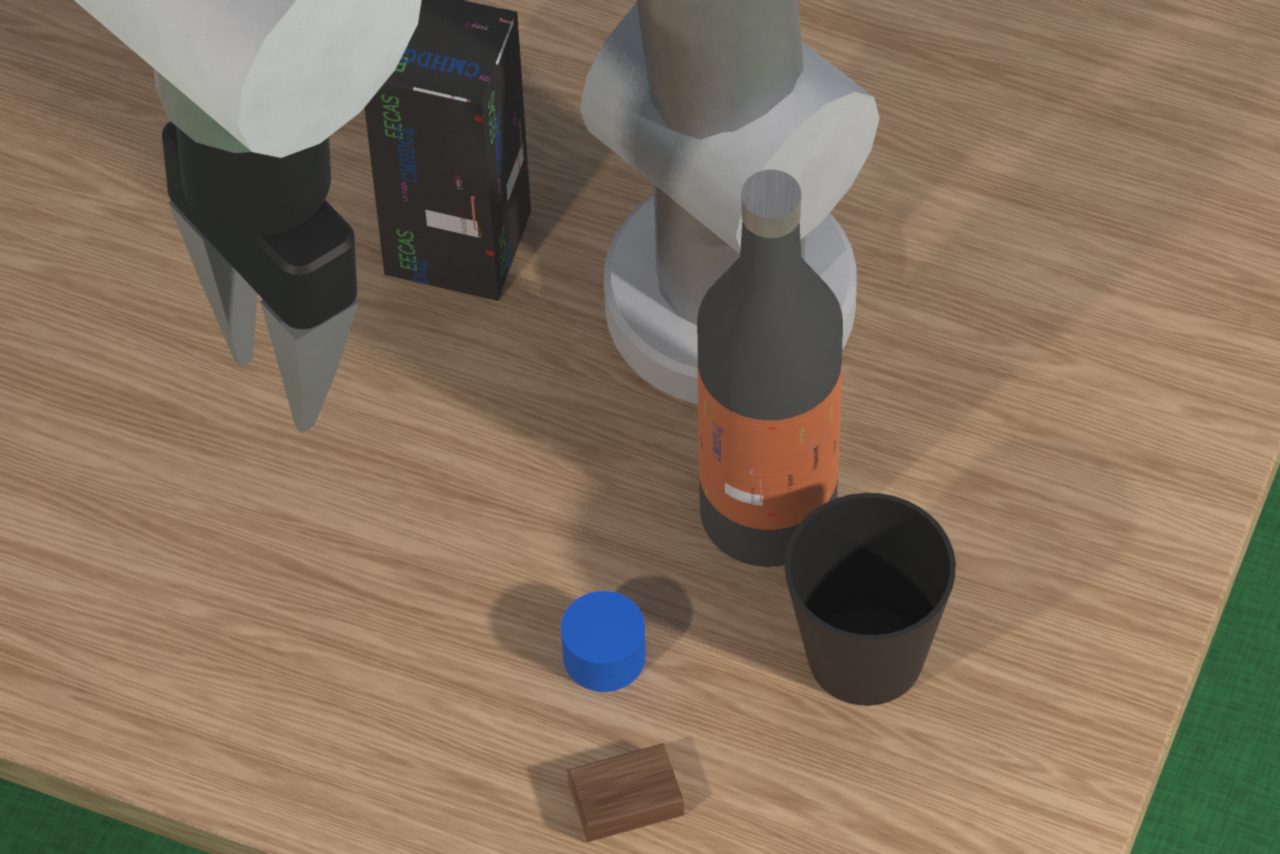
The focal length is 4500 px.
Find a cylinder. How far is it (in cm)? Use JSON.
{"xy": [603, 641], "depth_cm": 241.9}
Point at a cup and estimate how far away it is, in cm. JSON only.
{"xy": [868, 593], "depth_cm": 245.1}
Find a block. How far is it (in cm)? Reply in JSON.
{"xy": [625, 792], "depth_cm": 238.3}
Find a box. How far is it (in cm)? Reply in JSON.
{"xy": [452, 151], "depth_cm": 246.1}
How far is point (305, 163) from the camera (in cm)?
204.5
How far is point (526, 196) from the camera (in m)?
2.58
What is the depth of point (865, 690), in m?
2.41
